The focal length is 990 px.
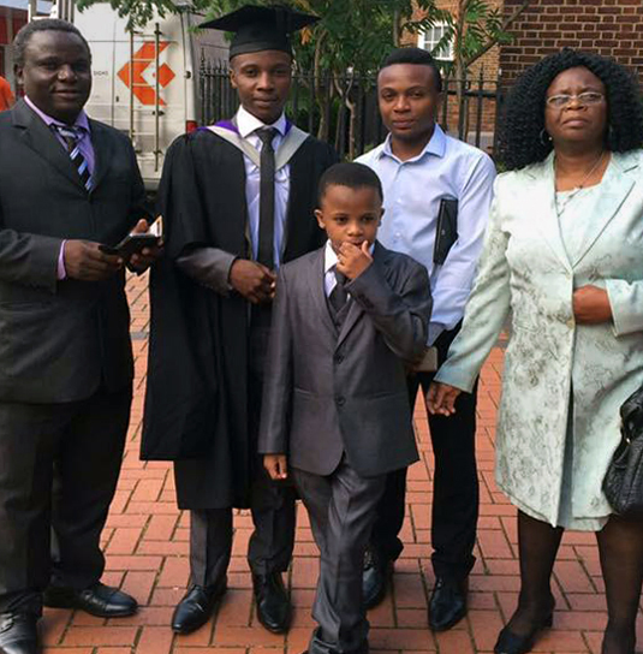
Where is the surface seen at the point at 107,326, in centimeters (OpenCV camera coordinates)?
(-69, 0, 320)

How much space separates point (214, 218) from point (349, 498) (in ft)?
3.23

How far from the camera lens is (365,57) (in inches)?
305

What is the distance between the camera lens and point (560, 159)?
3.02m

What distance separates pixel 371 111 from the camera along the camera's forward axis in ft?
34.5

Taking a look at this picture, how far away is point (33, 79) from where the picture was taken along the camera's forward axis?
119 inches

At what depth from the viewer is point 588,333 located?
2.93 meters

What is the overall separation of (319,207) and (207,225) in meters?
0.36

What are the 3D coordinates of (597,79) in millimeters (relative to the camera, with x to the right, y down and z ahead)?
(805, -719, 2898)

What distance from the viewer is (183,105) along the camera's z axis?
1219cm

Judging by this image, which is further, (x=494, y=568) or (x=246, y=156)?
(x=494, y=568)

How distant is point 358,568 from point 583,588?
1212 millimetres

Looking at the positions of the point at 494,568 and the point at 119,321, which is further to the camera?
the point at 494,568

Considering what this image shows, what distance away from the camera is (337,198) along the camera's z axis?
280 centimetres

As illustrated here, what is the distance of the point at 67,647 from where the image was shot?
3321 millimetres

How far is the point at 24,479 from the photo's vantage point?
3195 mm

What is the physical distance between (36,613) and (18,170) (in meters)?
1.49

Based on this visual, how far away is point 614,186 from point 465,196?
0.55 m

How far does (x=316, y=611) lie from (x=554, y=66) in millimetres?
1793

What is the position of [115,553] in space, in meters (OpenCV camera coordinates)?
(-0.84, 0.93, 4.04)
